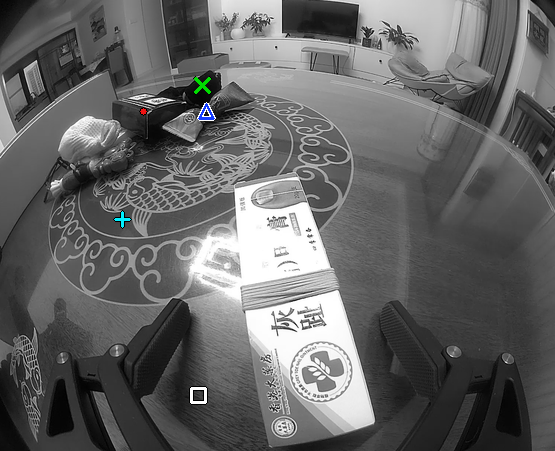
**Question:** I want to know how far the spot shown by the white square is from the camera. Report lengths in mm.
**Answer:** 90 mm

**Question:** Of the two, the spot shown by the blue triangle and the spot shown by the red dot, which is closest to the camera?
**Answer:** the spot shown by the red dot

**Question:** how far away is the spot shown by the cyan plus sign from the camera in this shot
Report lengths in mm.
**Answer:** 166 mm

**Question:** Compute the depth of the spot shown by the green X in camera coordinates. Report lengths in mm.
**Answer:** 250 mm

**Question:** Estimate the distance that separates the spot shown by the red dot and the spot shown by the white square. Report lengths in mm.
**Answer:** 269 mm

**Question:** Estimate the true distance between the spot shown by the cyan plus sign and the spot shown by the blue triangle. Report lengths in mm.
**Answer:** 160 mm

